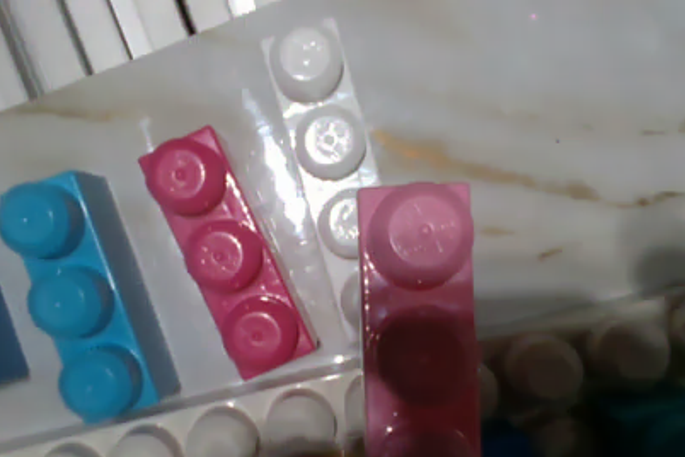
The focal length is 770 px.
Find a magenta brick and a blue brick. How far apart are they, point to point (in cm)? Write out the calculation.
Magenta brick: pixel (193, 188), depth ≈ 27.0 cm
Blue brick: pixel (57, 219), depth ≈ 27.3 cm
Offset in the image plane ≈ 4.9 cm
Depth offset = 27.3 − 27.0 = 0.3 cm
Distance = √(offset in the image plane² + depth offset²) = √(4.9² + 0.3²) = 4.9 cm
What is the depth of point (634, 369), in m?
0.283
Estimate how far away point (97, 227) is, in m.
0.294
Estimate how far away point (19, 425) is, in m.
0.337
